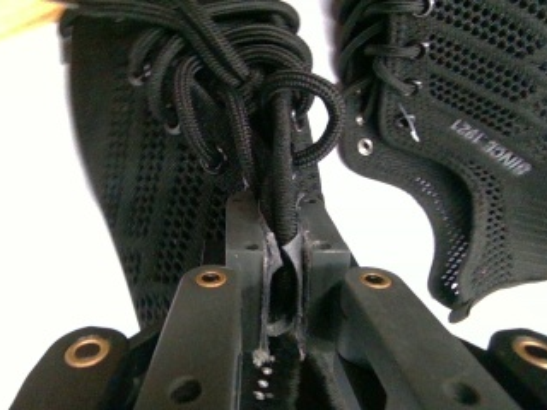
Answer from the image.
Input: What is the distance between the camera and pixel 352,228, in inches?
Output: 8.3
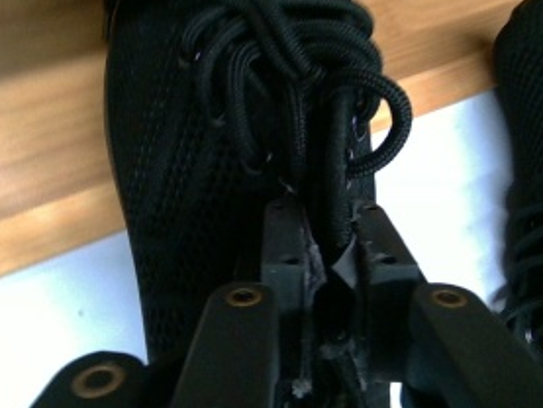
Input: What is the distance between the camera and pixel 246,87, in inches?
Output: 4.2
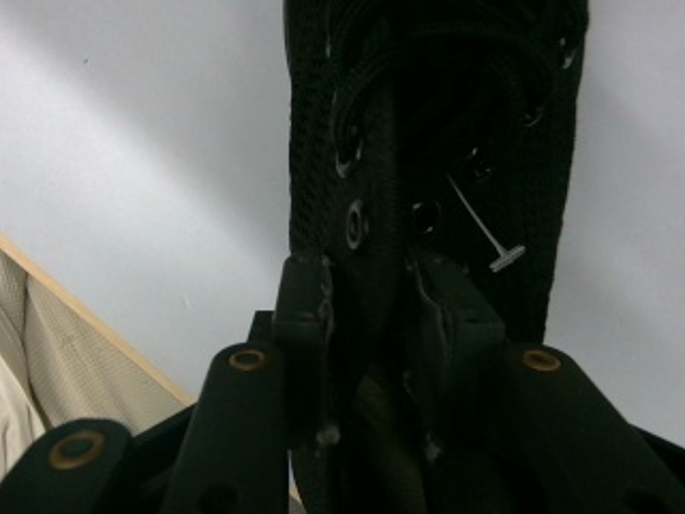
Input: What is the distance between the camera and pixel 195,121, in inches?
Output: 7.4
